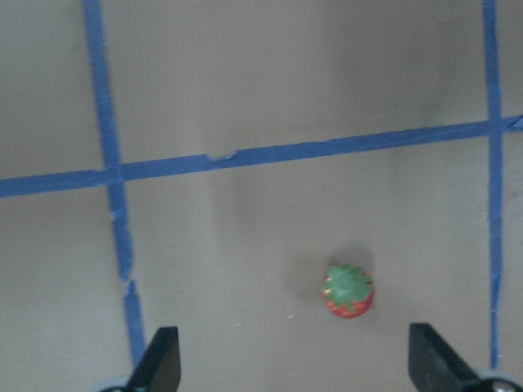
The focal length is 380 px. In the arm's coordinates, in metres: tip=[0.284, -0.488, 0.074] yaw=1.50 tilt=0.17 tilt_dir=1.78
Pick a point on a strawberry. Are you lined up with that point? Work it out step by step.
Strawberry: pixel (347, 285)
Going straight down, the gripper lands at: (263, 282)
Gap right in the picture ~ 0.045 m
Gap up in the picture ~ 0.003 m
Picture right, in the arm's axes = (cos(yaw), sin(yaw)) = (cos(1.50), sin(1.50)) = (0.071, 0.997)
Picture up, in the arm's axes = (-sin(yaw), cos(yaw)) = (-0.997, 0.071)
Move = gap right * picture right + gap up * picture up = 0.045 * (0.071, 0.997) + 0.003 * (-0.997, 0.071) = (0.000, 0.045) m
New position = tip + move = (0.284, -0.488) + (0.000, 0.045) = (0.284, -0.443) m
Distance to move = sqrt(0.000**2 + 0.045**2) = 0.045 m
Lined up (within 0.02 m)? 0.045 >= 0.02, so no
